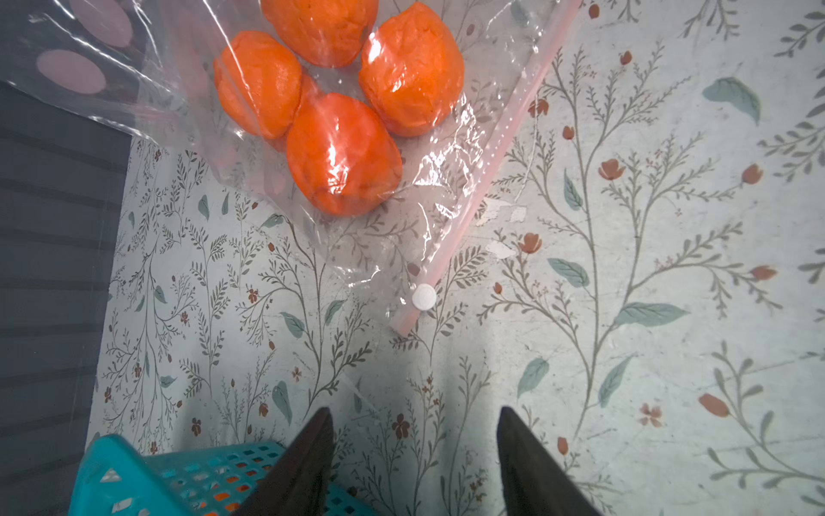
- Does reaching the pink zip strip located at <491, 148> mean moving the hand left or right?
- Looks like right.
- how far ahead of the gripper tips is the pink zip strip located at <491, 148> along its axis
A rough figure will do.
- Roughly 6 in.
